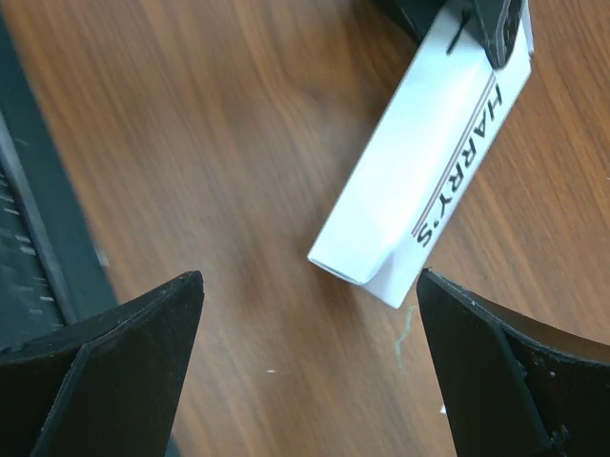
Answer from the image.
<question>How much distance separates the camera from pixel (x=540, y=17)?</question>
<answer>239mm from the camera.</answer>
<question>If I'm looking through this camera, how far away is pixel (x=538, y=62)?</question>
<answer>I'd estimate 239mm.</answer>
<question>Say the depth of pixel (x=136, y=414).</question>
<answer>94mm or so.</answer>
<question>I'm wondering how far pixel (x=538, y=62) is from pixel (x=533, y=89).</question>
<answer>They're about 18mm apart.</answer>
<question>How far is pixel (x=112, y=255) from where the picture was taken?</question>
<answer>About 229mm.</answer>
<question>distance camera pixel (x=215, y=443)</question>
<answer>About 229mm.</answer>
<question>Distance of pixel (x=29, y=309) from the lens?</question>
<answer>Somewhere near 224mm.</answer>
